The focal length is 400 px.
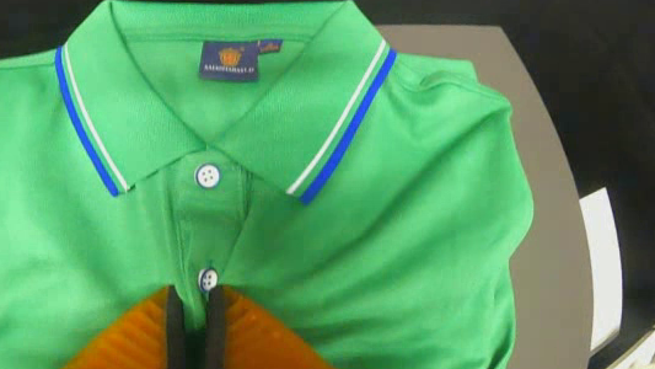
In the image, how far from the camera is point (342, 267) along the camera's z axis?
0.473 feet

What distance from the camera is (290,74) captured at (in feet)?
0.532

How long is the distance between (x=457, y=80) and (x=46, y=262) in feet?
0.669

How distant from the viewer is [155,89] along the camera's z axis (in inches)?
6.16

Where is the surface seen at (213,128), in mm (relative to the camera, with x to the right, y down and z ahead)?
(-47, -26, 156)

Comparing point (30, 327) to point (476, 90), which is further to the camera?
point (476, 90)

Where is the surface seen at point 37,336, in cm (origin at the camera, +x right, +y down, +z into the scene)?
(-10.1, 7.4, 11.1)

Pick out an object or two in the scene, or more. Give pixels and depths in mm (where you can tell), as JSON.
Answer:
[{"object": "grey table", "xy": [548, 269]}, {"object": "green polo shirt", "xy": [382, 220], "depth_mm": 154}]

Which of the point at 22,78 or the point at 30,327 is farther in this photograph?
the point at 22,78

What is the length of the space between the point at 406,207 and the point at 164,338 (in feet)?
0.335

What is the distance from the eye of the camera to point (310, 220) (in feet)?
0.494

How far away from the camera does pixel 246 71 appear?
0.166 m

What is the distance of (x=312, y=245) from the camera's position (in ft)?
0.485

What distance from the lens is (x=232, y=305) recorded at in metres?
0.126

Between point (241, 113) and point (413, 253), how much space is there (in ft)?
0.315

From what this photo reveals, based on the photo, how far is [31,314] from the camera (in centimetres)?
11.4

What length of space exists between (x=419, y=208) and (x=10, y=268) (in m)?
0.165

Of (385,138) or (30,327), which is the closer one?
(30,327)
